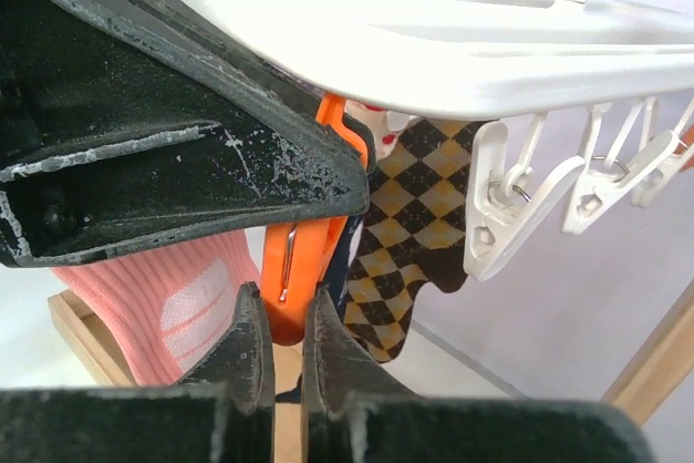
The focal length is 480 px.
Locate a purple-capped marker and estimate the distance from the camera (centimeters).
Not in view.

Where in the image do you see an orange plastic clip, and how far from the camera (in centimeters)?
(302, 251), 11.7 cm

